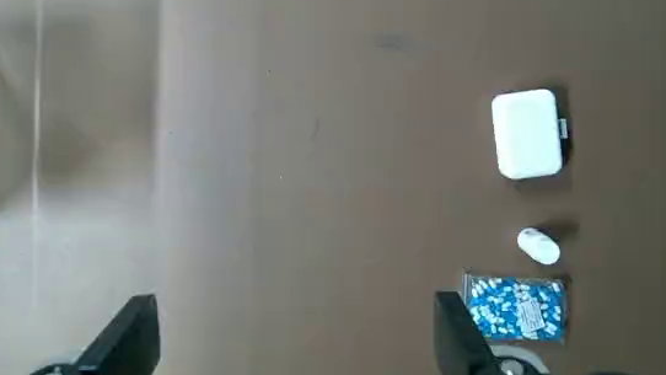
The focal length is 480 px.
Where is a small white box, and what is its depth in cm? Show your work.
Position in the image: (525, 116)
Endpoints: (522, 91), (532, 177)
Apparent size = √((532 − 522)² + (177 − 91)²) = 87 px
Physical size ≈ 10.9 cm
Depth = focal length × physical size / apparent size = 480 × 10.9 / 87 = 60.1 cm
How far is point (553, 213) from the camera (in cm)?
62.8
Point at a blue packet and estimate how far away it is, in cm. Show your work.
Position in the image: (511, 307)
Endpoints: (512, 339), (516, 278)
Apparent size = √((516 − 512)² + (339 − 278)²) = 61 px
Physical size ≈ 8.2 cm
Depth = focal length × physical size / apparent size = 480 × 8.2 / 61 = 64.5 cm
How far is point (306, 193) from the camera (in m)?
0.63
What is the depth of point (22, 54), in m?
0.63
